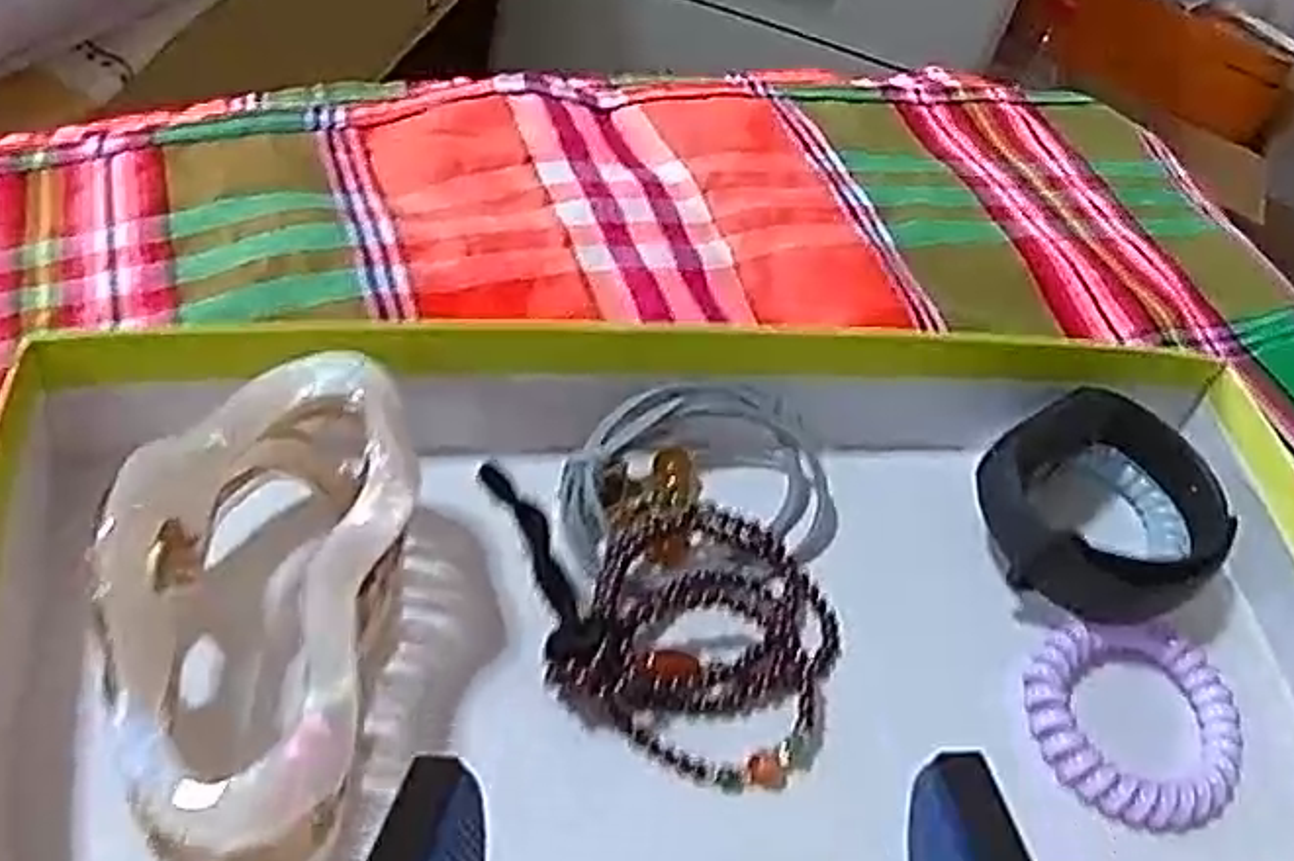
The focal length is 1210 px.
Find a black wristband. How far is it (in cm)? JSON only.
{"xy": [1095, 582], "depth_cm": 23.6}
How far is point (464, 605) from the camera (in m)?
0.22
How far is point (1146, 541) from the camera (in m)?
0.28
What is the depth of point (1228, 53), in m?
1.03
